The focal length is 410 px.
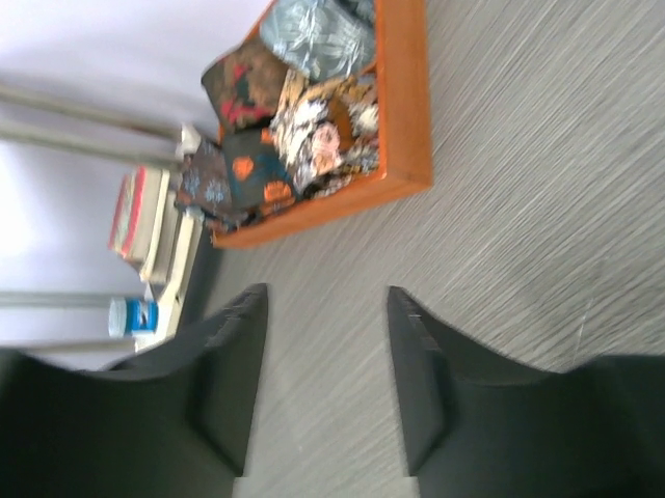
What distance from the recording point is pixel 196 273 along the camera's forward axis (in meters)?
0.75

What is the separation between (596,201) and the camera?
207 mm

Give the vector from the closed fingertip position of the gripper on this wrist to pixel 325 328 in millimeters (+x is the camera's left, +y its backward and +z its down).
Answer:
(5, -246, 60)

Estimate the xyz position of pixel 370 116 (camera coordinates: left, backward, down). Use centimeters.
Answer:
(-2.7, -29.7, -9.6)

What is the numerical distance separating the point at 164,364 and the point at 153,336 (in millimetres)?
712

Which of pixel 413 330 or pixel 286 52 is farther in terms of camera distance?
pixel 286 52

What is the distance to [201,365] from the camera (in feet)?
0.25

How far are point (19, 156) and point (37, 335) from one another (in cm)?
38.1

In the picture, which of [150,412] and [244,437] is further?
[244,437]

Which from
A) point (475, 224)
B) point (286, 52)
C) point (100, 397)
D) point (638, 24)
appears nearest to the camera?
point (100, 397)

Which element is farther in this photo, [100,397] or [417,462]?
[417,462]

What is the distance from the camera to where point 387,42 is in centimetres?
29.1

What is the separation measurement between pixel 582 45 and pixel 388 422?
281mm

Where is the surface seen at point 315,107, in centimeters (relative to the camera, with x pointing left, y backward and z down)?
(1.3, -29.2, -10.2)

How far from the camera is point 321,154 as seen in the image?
11.21 inches

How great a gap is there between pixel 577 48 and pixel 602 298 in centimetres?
13.7

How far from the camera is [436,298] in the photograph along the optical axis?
28.7 centimetres

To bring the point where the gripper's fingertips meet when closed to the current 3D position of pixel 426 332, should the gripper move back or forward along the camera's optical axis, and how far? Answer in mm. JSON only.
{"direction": "back", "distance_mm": 49}

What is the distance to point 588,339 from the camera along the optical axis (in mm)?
205

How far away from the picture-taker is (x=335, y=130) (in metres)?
0.29

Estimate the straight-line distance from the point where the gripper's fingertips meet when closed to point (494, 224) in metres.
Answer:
0.15

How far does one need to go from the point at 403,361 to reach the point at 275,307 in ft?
1.26

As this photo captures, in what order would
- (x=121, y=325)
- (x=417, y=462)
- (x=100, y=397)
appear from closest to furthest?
(x=100, y=397), (x=417, y=462), (x=121, y=325)

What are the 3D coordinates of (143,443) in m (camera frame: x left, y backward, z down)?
(0.027, -0.058, 0.028)

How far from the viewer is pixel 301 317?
1.423 feet

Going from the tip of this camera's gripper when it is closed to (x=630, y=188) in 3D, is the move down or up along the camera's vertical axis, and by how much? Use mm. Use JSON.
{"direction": "up", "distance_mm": 47}

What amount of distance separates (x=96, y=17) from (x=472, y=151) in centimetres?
53.6
